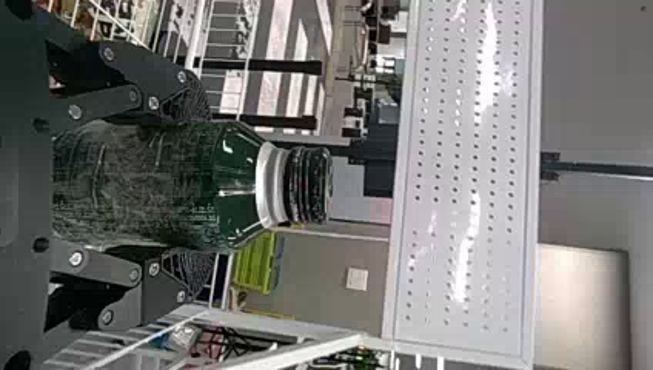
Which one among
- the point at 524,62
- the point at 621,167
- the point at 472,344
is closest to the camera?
the point at 472,344

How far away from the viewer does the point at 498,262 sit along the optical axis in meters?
0.439

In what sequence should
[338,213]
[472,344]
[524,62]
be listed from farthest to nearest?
[338,213] > [524,62] > [472,344]

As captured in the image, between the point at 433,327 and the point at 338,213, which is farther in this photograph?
the point at 338,213

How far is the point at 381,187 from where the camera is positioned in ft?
4.889

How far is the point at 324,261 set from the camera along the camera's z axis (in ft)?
6.849

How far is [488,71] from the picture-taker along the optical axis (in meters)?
0.479

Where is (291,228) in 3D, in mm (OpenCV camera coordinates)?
(-231, 264, 1951)

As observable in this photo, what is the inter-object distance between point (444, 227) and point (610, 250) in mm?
2118

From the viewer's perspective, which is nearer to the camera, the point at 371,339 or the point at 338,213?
the point at 371,339

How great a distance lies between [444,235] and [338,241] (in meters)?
1.677

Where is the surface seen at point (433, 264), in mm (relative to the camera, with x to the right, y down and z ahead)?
(136, 108, 447)

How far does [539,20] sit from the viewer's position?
0.483m

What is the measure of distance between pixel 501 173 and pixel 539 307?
187.0 centimetres

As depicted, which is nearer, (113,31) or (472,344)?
(472,344)

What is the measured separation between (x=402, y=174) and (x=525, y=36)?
0.895ft

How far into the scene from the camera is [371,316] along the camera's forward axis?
6.491ft

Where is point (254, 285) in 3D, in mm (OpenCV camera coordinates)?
(-411, 549, 1791)

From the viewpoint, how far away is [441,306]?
438 mm

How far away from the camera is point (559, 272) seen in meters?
1.914

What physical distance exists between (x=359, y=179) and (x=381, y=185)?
68.9cm

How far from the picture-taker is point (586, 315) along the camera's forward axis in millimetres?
1854

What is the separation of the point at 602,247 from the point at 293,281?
1.942 m
